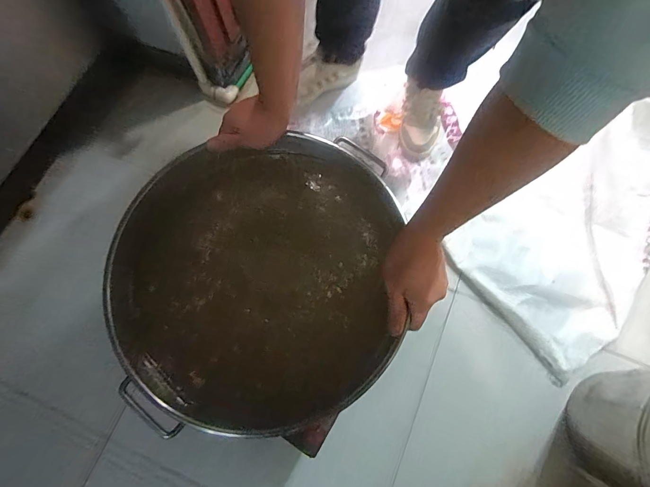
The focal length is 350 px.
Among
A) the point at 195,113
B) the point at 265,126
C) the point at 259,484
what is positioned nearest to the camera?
the point at 265,126

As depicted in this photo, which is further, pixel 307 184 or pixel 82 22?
pixel 82 22

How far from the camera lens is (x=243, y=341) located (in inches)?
19.05

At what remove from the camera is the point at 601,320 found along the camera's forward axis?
801 millimetres

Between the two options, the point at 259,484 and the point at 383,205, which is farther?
the point at 259,484

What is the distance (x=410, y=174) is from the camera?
91.5 centimetres

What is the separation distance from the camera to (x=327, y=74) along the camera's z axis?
91.5cm

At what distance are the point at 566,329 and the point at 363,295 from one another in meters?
0.59

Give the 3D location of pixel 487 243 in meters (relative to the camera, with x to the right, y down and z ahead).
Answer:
(0.404, 0.001, 0.866)

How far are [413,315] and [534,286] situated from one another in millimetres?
530

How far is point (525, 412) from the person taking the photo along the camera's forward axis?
77.3 centimetres

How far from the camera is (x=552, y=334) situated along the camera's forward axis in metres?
0.79

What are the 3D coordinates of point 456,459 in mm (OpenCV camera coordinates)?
(282, 464, 749)

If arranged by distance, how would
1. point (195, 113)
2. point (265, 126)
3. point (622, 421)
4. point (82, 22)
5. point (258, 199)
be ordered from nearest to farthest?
point (265, 126) → point (258, 199) → point (622, 421) → point (82, 22) → point (195, 113)

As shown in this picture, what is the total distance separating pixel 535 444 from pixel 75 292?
122.3 centimetres

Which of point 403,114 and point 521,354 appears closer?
point 521,354

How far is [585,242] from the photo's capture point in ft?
2.72

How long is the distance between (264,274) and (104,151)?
0.76 metres

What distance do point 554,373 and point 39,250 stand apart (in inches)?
51.33

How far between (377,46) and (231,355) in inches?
47.46

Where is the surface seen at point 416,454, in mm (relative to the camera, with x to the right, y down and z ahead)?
(197, 454, 750)

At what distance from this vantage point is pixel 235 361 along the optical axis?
476mm

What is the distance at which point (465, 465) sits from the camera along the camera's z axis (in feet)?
2.45
